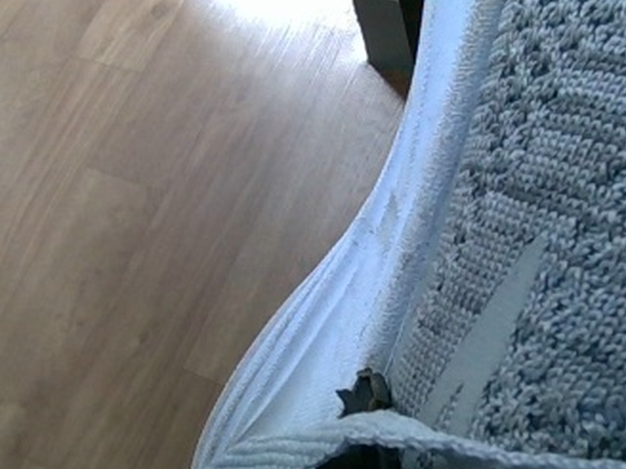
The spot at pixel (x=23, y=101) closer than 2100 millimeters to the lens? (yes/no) Yes.
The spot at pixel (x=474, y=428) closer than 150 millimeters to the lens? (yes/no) Yes.
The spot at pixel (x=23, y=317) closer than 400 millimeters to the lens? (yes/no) No.
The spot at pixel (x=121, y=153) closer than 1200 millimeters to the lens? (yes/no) Yes.
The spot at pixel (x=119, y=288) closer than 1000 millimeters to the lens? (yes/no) Yes.
